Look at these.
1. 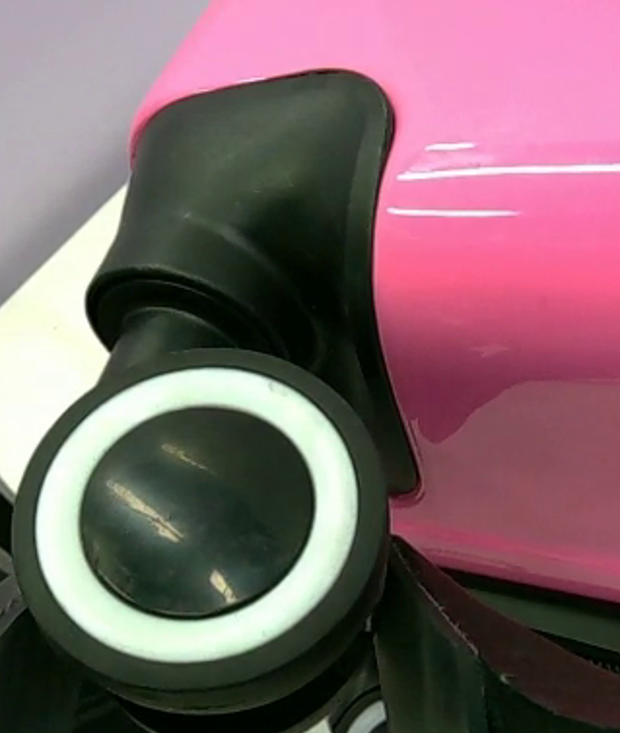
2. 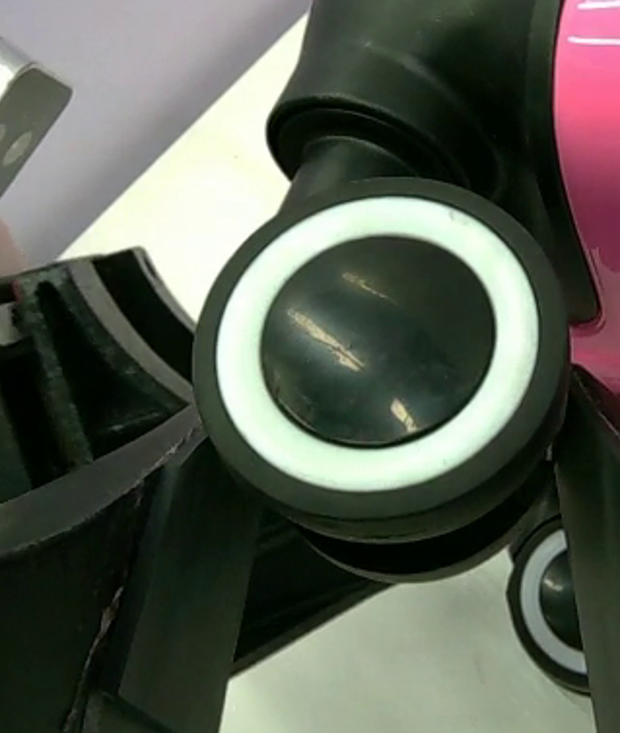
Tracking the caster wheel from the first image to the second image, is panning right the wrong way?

No

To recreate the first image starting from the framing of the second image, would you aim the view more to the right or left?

Right

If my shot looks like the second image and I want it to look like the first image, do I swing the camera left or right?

Right

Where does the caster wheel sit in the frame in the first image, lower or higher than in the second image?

Lower

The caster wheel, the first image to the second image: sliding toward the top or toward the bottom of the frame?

Toward the top

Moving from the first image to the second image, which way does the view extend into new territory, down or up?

Down

